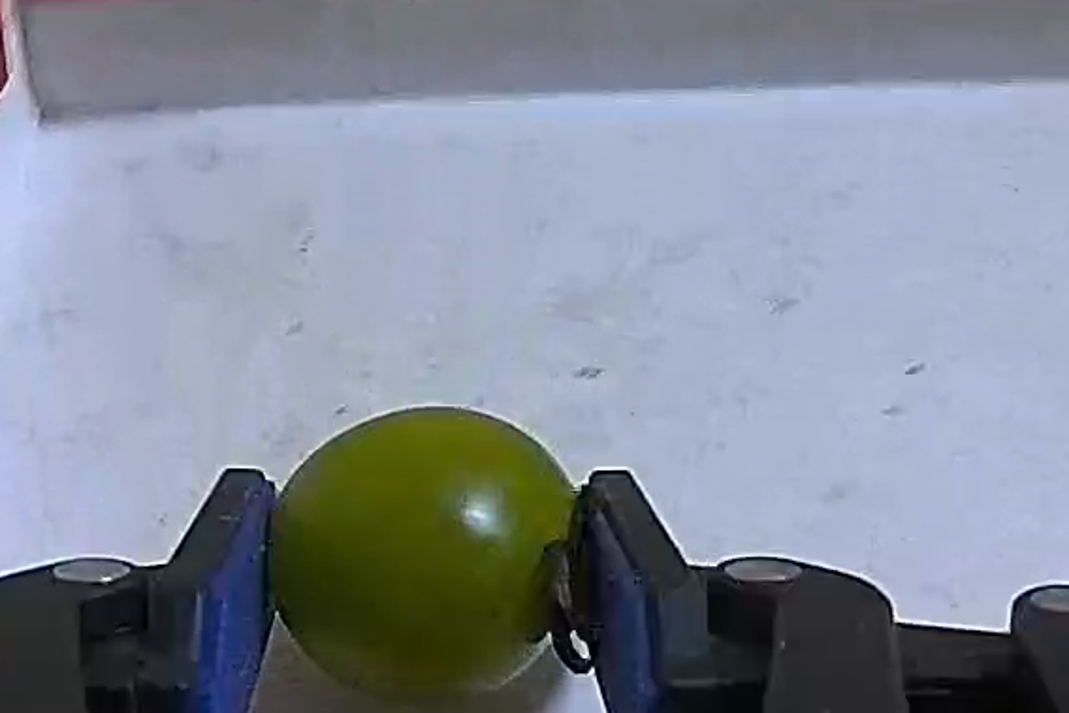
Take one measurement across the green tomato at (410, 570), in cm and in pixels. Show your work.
Real size ≈ 3.0 cm
Opposite edges: (383, 693), (446, 408)
Size in the image = √((446 − 383)² + (693 − 408)²) = 292 px
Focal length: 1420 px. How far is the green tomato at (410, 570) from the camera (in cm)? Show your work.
Depth = focal length × real size ÷ size in the image = 1420 × 3.0 ÷ 292 = 14.6 cm
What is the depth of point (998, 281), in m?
0.223
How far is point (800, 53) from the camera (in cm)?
26.4
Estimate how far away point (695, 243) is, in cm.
23.2
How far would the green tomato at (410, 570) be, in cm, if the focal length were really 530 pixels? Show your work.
Depth = focal length × real size ÷ size in the image = 530 × 3.0 ÷ 292 = 5.4 cm
